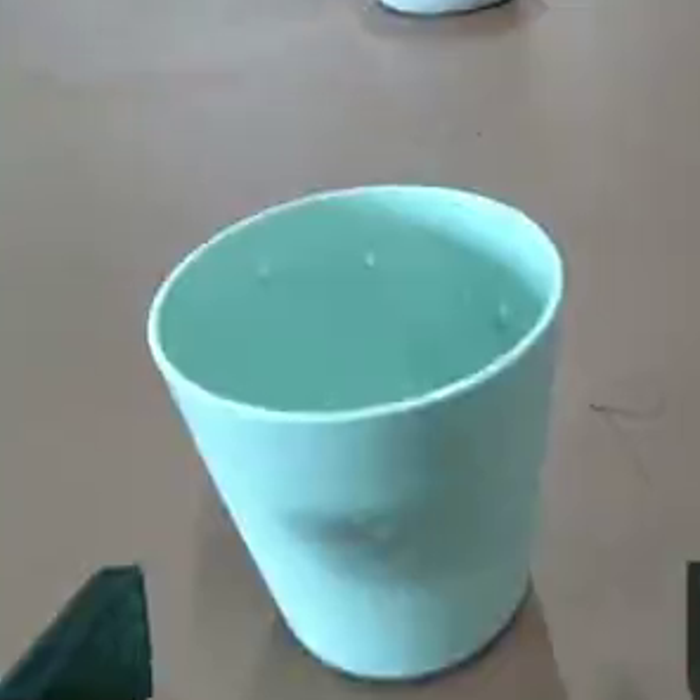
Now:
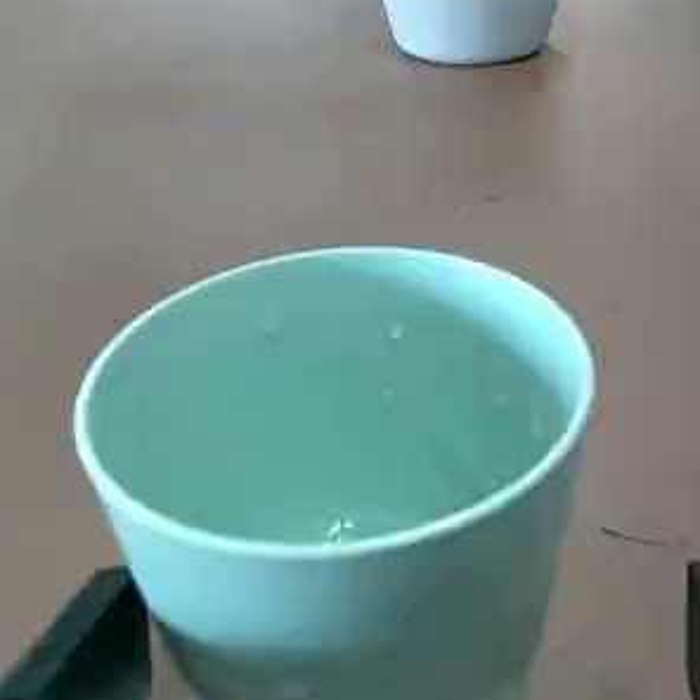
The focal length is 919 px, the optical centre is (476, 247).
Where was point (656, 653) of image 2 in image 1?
[639, 497]
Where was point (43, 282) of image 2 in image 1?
[79, 242]
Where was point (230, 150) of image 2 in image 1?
[232, 111]
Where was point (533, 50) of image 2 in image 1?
out of view
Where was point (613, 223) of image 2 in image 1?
[590, 151]
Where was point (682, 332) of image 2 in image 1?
[655, 241]
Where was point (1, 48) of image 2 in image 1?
out of view
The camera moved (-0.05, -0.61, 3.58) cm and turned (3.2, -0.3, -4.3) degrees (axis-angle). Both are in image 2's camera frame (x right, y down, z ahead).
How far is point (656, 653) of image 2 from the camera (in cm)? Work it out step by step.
Same point in image 1: (639, 497)
Lens distortion: small
Corrected for the turn = (639, 497) rotated by (-3.2, 0.3, 4.3) degrees = (625, 565)
Disparity in y = 565 - 653 = -88 px
Pixels from centre = 565 - 247 = 318 px
Depth = (focal length * move down - pixels from centre * move ahead) / disparity = (919 * (-0.61) - 318 * 3.58) / (-88) = (-560.59 - 1138.44) / (-88) = -1699.03 / (-88) = 19.3 cm
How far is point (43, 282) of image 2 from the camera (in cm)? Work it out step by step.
Same point in image 1: (79, 242)
Lens distortion: small
Corrected for the turn = (79, 242) rotated by (-3.2, 0.3, 4.3) degrees = (84, 264)
Disparity in x = 84 - 43 = 41 px
Pixels from centre = 84 - 476 = -392 px
Depth = (focal length * move right - pixels from centre * move ahead) / disparity = (919 * (-0.05) - (-392) * 3.58) / 41 = (-45.95 - (-1403.36)) / 41 = 1357.41 / 41 = 33.1 cm
